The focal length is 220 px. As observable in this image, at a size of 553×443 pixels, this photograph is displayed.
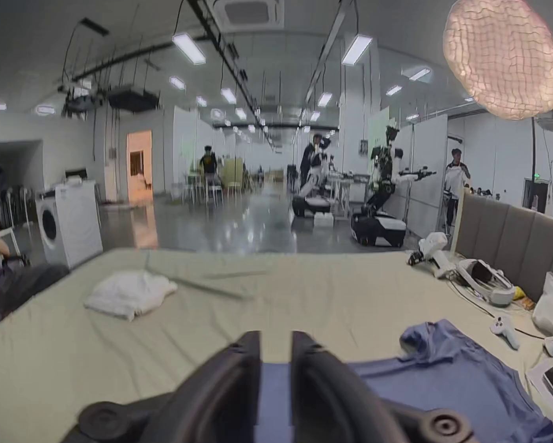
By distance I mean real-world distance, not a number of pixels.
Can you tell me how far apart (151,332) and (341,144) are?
6054 millimetres

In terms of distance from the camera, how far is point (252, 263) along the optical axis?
908mm

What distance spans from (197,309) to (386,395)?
515 millimetres

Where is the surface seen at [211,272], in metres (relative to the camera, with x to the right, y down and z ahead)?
(-0.248, 0.191, 0.804)

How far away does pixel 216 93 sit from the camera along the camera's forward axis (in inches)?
261.19

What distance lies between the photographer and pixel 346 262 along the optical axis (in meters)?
0.94

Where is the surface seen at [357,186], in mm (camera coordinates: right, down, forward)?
(1680, -740, 4429)

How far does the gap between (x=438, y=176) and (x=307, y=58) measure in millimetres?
5446

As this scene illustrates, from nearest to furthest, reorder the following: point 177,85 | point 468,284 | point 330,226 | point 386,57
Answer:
1. point 468,284
2. point 330,226
3. point 386,57
4. point 177,85

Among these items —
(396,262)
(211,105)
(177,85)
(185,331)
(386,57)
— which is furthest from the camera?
(211,105)

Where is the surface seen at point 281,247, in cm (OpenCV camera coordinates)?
(6.0, 30.0, 260.8)

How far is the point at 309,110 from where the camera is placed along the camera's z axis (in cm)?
689.5

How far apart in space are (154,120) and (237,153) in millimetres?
2957

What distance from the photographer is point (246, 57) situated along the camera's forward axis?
5765 millimetres

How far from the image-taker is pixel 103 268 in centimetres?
78.6

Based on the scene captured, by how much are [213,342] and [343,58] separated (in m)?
5.43

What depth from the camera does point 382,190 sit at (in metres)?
2.60

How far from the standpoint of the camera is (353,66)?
5.09m

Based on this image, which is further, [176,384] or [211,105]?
[211,105]

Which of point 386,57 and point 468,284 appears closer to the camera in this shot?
point 468,284

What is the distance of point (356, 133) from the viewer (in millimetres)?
5504

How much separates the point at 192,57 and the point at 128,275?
4978mm

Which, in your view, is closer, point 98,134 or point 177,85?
point 98,134
